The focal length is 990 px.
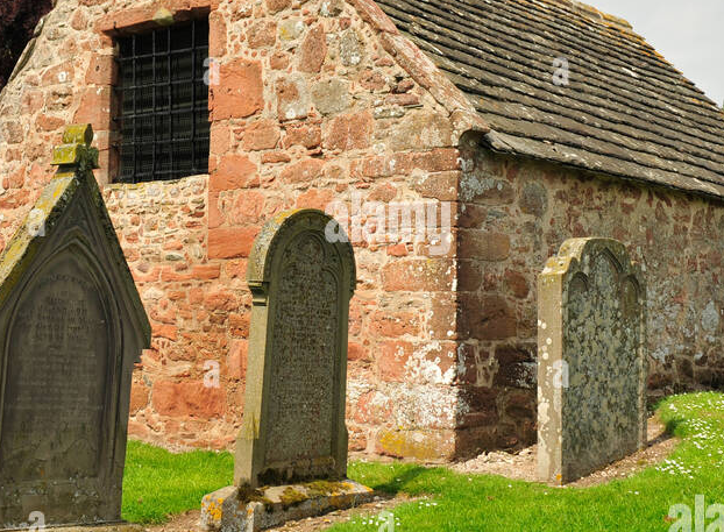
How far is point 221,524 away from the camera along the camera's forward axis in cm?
707

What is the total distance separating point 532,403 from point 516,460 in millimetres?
1102

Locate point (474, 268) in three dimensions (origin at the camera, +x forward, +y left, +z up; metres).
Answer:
(9.34, -1.07, -0.02)

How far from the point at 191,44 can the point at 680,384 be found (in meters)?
7.50

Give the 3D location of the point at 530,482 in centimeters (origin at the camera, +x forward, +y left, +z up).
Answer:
(825, -141, -182)

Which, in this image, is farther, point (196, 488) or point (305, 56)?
point (305, 56)

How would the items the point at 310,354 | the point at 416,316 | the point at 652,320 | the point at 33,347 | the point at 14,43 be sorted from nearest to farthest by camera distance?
the point at 33,347 < the point at 310,354 < the point at 416,316 < the point at 652,320 < the point at 14,43

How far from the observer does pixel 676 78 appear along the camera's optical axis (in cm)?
1796

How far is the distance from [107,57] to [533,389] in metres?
6.66

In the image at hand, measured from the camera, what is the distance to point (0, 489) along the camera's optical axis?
5.89m

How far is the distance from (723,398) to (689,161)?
11.6 ft

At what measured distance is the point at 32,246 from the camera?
6053mm

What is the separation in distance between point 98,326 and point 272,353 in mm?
1524

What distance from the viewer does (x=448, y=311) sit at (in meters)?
9.18

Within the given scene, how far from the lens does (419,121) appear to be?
9.45 meters

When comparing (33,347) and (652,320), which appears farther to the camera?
(652,320)

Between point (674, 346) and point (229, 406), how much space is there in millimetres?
5834

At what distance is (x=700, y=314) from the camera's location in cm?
1324

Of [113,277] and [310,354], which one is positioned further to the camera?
[310,354]

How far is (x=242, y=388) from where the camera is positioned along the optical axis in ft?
34.9

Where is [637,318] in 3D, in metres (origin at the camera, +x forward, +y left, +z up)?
(9.49, -2.67, -0.51)

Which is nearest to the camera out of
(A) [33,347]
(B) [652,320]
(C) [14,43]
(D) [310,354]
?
(A) [33,347]

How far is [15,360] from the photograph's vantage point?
19.8 ft
